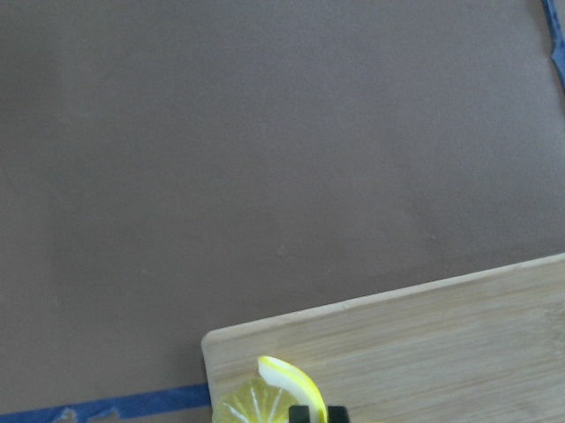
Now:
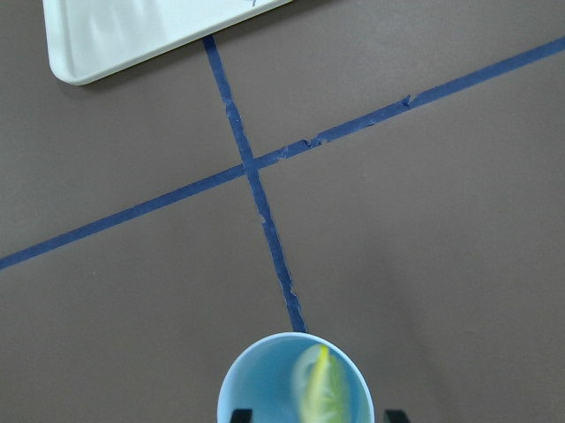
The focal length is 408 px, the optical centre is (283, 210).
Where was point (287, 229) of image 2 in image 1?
out of view
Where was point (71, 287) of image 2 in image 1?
out of view
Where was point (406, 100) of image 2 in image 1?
out of view
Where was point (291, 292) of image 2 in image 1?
out of view
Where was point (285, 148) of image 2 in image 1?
out of view
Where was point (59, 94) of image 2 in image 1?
out of view
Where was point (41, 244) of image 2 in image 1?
out of view
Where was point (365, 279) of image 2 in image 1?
out of view
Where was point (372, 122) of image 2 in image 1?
out of view
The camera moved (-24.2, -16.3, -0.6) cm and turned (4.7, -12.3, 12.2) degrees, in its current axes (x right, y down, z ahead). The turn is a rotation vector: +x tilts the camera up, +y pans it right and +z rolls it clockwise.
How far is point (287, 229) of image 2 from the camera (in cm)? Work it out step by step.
Same point in image 1: out of view, so can't triangulate
Depth by eye ≈ 30.7 cm
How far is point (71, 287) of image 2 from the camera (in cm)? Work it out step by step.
Same point in image 1: out of view, so can't triangulate
Depth by eye ≈ 33.9 cm
